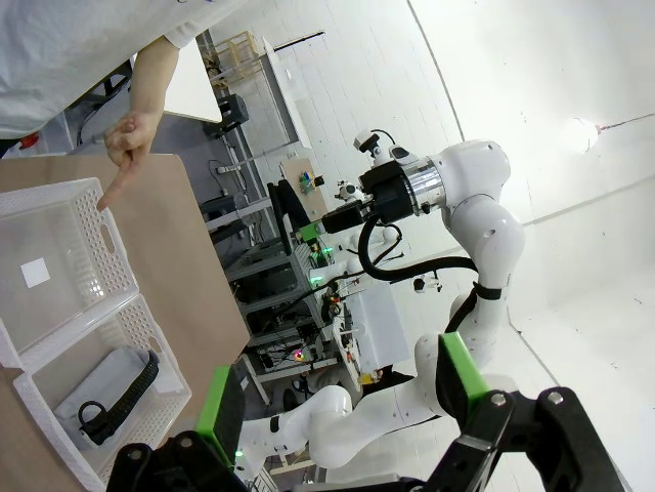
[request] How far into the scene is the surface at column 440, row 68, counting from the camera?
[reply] 3648 millimetres
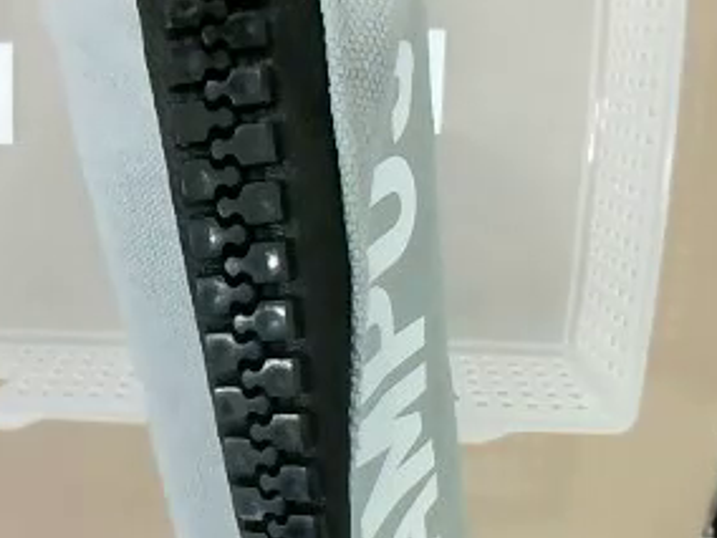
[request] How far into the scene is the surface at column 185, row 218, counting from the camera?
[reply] 120 millimetres
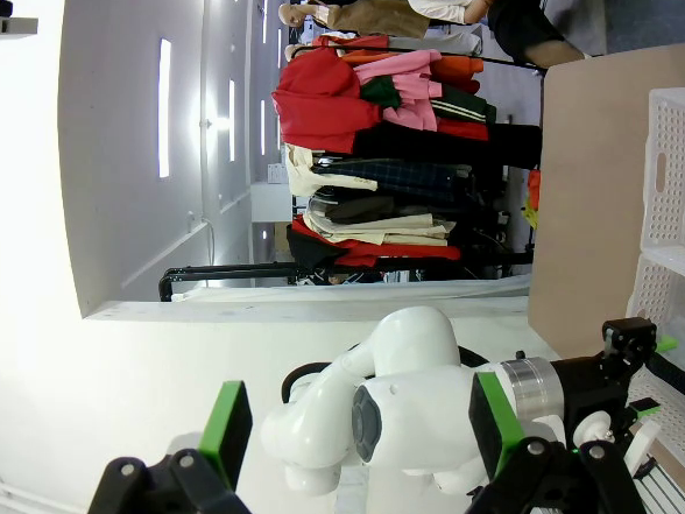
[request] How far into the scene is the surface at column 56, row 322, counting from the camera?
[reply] 1827 millimetres
